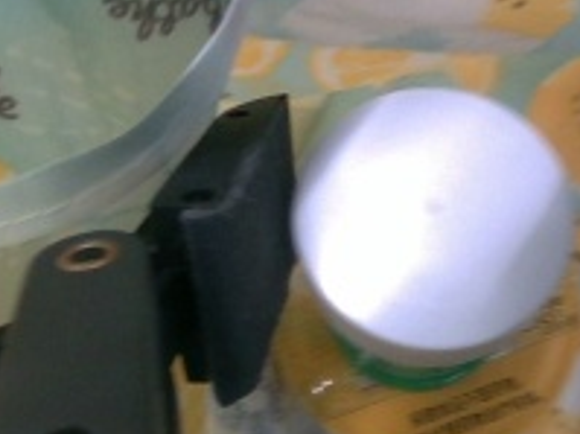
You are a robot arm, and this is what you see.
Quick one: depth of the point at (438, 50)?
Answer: The camera is 190 millimeters from the point at (438, 50).
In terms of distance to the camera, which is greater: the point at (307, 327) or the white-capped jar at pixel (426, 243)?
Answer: I'd go with the point at (307, 327).
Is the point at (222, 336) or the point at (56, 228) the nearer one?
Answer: The point at (222, 336) is closer.
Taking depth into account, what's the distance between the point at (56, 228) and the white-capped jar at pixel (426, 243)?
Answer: About 98 millimeters.
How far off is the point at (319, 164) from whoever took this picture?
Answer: It's 92 millimeters away.
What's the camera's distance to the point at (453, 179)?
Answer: The point at (453, 179) sits about 92 millimeters away.
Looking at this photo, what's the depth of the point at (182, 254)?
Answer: Estimated at 80 millimeters.
